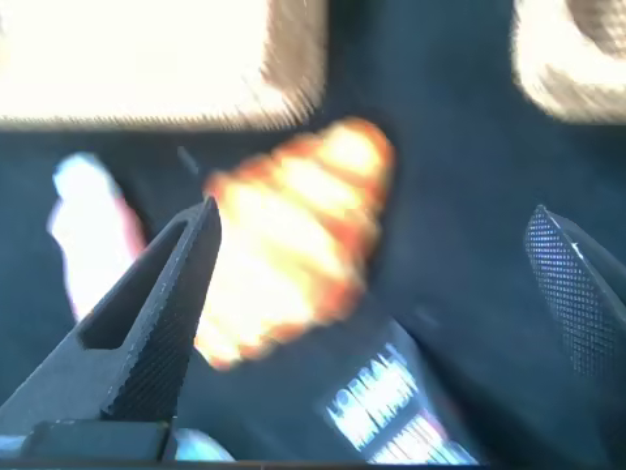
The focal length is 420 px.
what's the gap in depth from the point at <617, 333> to the point at <324, 247>
In inches, please.
Answer:
4.5
How far does the camera sit from the point at <621, 146> (inches)?
Answer:
6.8
For this image, determine the depth of the point at <154, 28>. In inches, please.
Answer:
9.4
If you measured from the camera, would the point at <131, 221> or the point at <558, 385> be closer?
Answer:
point at <558, 385>
What is the depth value of the point at <241, 182> (inches)?
Answer:
8.2
Give the 3D distance separating the point at <617, 333> and the point at <621, 146>. In inches, please.
Answer:
5.2
